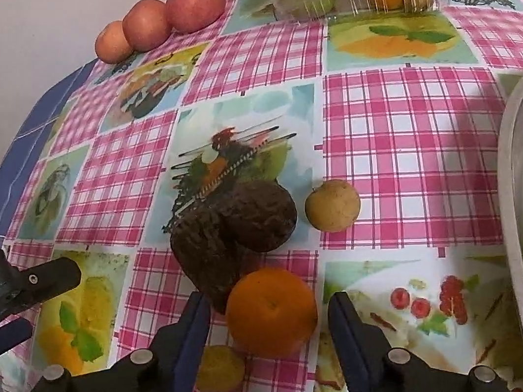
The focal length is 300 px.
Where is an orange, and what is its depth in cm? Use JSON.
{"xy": [271, 309], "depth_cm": 11.6}
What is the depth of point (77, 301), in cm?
19.9
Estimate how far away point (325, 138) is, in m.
0.175
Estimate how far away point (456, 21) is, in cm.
18.1
